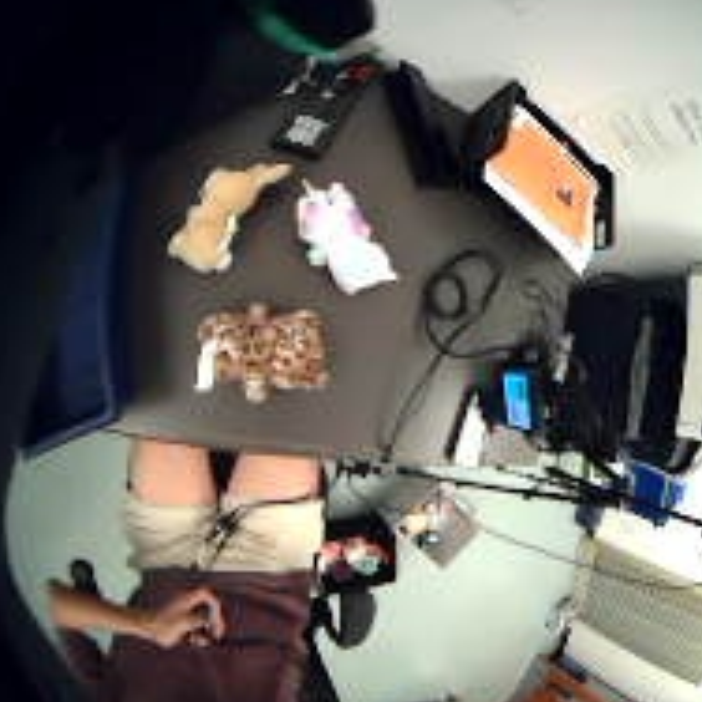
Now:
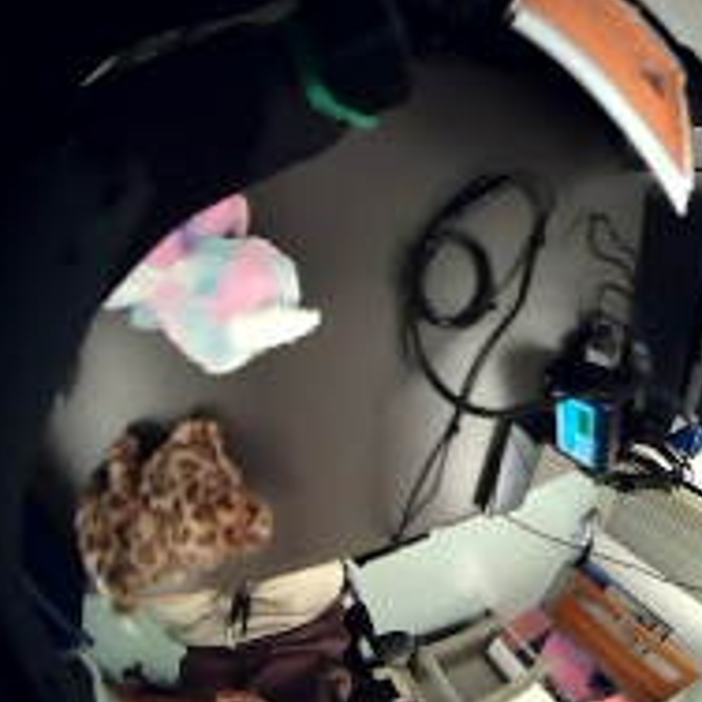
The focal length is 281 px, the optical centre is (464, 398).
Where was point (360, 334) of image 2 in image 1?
[398, 304]
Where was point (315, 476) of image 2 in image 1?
[352, 372]
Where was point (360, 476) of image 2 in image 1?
[376, 385]
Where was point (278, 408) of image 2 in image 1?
[350, 323]
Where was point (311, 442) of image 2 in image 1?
[359, 349]
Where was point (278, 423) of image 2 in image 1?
[347, 331]
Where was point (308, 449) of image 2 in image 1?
[355, 353]
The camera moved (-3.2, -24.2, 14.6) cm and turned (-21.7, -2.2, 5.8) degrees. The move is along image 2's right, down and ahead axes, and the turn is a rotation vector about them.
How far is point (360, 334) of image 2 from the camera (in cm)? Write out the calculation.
Match in image 1: (398, 304)
Lens distortion: small
Without the rotation = (398, 304) rotated by (21.7, 2.2, -5.8) degrees = (378, 172)
Disparity in y = 172 - 334 = -162 px
Pixels from centre = 172 - 398 = -226 px
Depth = (focal length × move down - pixels from centre × move ahead) / disparity = (281 × (-24.2) - (-226) × 14.6) / (-162) = (-6800.2 - (-3299.6)) / (-162) = -3500.6 / (-162) = 21.6 cm
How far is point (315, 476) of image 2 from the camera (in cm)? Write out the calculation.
Match in image 1: (352, 372)
Lens distortion: too large to triangulate
Depth by eye ≈ 22.7 cm
